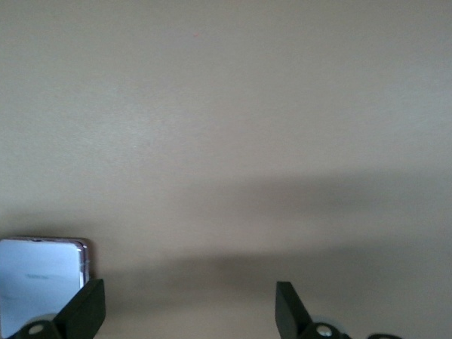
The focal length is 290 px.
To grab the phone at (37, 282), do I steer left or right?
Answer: Left!
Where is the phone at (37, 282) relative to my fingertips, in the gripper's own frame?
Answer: 134 millimeters left, 32 millimeters down, 74 millimeters forward
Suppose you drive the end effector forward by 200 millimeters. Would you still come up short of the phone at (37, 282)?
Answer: No
